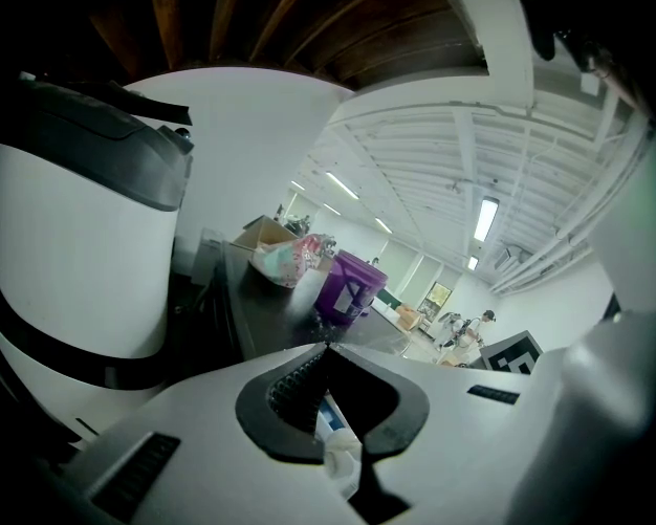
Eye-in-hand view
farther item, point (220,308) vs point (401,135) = point (401,135)
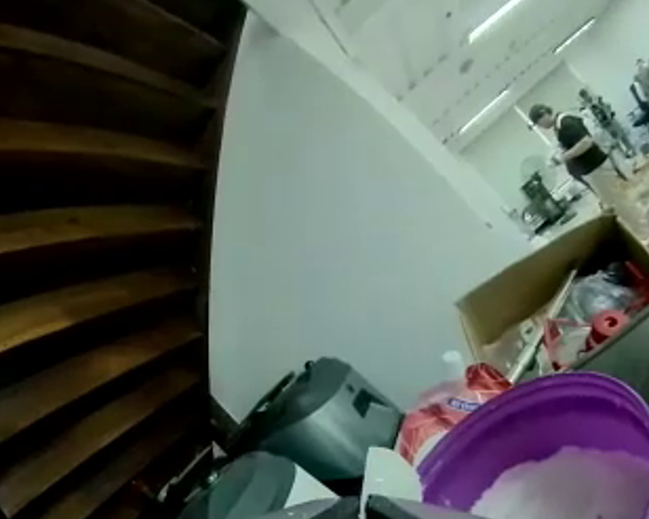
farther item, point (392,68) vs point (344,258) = point (392,68)
